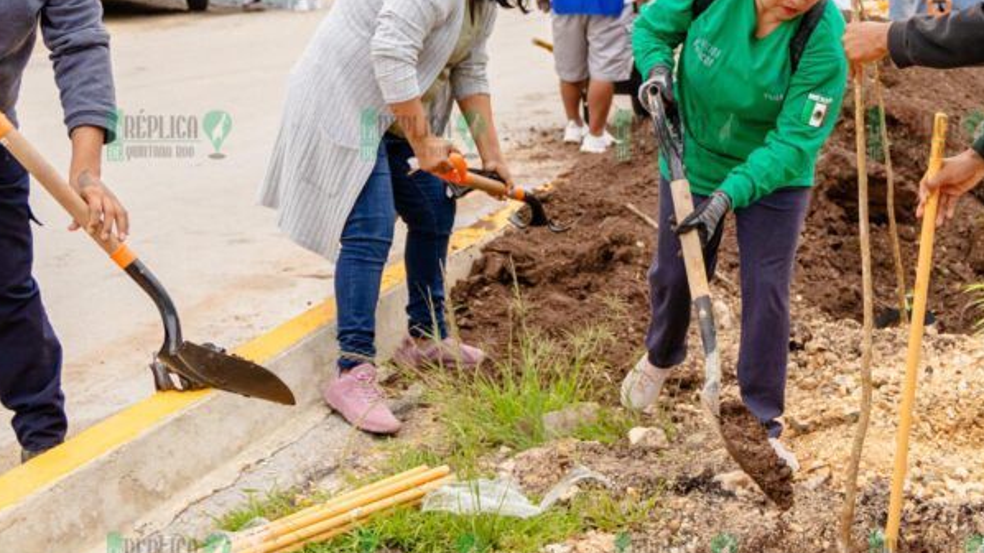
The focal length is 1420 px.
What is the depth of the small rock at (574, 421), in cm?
435.5
